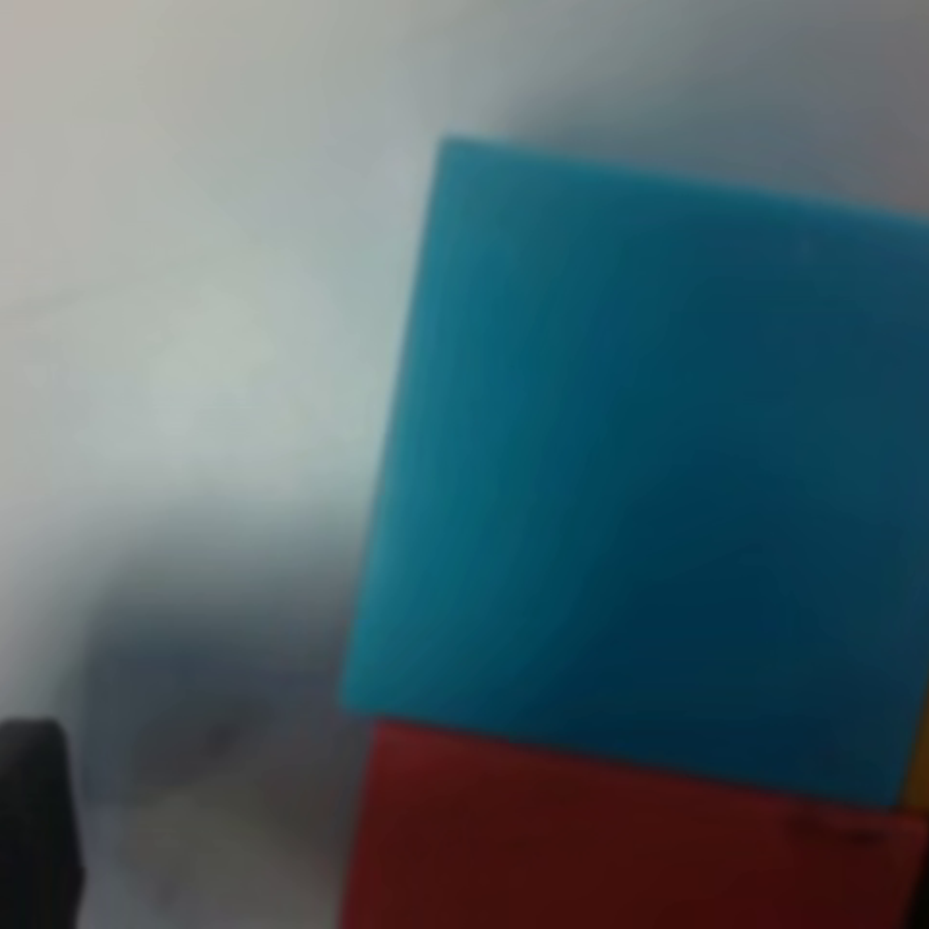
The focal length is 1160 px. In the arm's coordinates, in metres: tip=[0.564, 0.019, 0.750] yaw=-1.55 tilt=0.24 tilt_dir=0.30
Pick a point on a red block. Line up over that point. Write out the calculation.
Red block: pixel (486, 833)
Spot straight below the gripper: (426, 771)
Gap right in the image ≈ 0.006 m
Gap up in the image ≈ 0.008 m (measured in the arm's xy plane; from this camera angle, the point appears below the landing spot)
Image right, in the arm's axes = (cos(yaw), sin(yaw)) = (cos(-1.55), sin(-1.55)) = (0.021, -1.000)
Image up, in the arm's axes = (-sin(yaw), cos(yaw)) = (1.000, 0.021)
Move = gap right × image right + gap up × image up = 0.006 × (0.021, -1.000) + 0.008 × (1.000, 0.021) = (0.008, -0.006) m
Goal = tip + move = (0.564, 0.019) + (0.008, -0.006) = (0.572, 0.013) m
Length of the move = √(0.008² + (-0.006)²) = 0.010 m
Lined up to begin with (within 0.02 m)? 0.010 < 0.02, so yes
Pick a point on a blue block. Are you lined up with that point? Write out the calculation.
Blue block: pixel (691, 430)
Spot straight below the gripper: (426, 771)
Gap right in the image ≈ 0.021 m
Gap up in the image ≈ 0.039 m
Image right, in the arm's axes = (cos(yaw), sin(yaw)) = (cos(-1.55), sin(-1.55)) = (0.021, -1.000)
Image up, in the arm's axes = (-sin(yaw), cos(yaw)) = (1.000, 0.021)
Move = gap right × image right + gap up × image up = 0.021 × (0.021, -1.000) + 0.039 × (1.000, 0.021) = (0.039, -0.020) m
Goal = tip + move = (0.564, 0.019) + (0.039, -0.020) = (0.603, -0.001) m
Length of the move = √(0.039² + (-0.020)²) = 0.044 m
Lined up (within 0.02 m)? 0.044 ≥ 0.02, so no
